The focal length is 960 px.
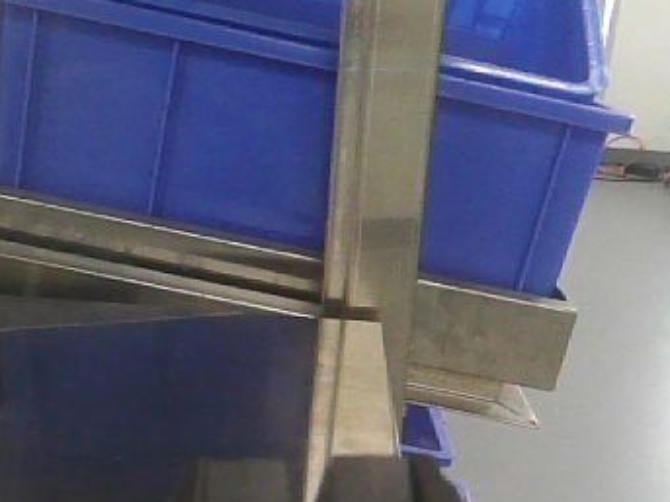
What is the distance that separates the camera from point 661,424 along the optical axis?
2409 millimetres

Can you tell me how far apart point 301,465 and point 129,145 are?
0.34 metres

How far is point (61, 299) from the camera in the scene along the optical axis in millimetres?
660

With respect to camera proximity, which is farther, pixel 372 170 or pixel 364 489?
pixel 372 170

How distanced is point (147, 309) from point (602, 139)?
34.0 centimetres

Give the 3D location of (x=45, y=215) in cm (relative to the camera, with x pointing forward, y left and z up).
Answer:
(69.5, 20.9, 2.5)

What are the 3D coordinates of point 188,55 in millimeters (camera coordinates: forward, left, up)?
(700, 106, 142)

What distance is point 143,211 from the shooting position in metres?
0.73

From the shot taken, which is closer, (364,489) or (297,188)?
(364,489)

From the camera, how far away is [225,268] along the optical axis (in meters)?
0.71

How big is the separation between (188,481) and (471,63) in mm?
618

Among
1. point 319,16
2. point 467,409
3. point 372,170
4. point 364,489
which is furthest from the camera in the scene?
point 319,16

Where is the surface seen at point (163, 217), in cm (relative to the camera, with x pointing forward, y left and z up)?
(72.8, 13.0, 2.5)

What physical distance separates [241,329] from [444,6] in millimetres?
244

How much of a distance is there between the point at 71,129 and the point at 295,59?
0.18 metres

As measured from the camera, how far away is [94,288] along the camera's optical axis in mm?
685

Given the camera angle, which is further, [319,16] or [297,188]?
[319,16]

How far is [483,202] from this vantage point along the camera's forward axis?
0.70 m

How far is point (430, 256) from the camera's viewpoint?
27.72 inches

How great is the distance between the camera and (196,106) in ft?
2.33

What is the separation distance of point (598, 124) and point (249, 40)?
25.3 cm

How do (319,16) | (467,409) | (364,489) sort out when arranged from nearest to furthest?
(364,489)
(467,409)
(319,16)

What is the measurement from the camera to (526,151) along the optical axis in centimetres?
69.2
